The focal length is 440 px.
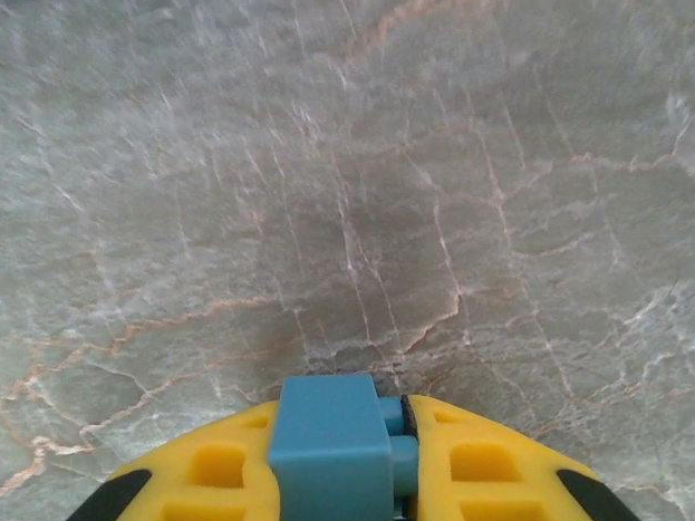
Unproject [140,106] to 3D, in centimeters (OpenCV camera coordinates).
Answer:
(-4.7, -3.5, 9.8)

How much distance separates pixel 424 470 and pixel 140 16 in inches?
4.25

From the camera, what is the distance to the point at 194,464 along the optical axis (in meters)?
0.065

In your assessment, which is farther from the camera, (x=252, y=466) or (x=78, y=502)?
(x=78, y=502)

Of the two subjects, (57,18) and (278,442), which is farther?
(57,18)

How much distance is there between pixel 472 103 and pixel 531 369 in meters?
0.063

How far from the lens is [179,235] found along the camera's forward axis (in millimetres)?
100

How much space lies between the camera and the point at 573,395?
0.334ft

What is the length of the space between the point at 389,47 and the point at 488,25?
0.022m

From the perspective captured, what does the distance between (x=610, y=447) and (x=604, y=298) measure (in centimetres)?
3.6

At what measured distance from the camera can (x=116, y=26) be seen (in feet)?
0.317

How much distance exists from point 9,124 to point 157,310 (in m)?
0.054

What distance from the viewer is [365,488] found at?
0.212 ft

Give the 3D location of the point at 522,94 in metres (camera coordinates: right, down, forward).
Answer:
(0.039, -0.037, 0.096)

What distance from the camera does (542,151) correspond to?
0.318ft

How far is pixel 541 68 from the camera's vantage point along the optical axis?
9.5 cm

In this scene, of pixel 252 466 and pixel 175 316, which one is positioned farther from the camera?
pixel 175 316

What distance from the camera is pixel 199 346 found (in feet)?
0.337

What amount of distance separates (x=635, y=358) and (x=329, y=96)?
93 millimetres

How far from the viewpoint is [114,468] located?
10.6 centimetres

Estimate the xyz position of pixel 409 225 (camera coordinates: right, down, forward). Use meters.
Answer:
(0.014, -0.008, 0.099)
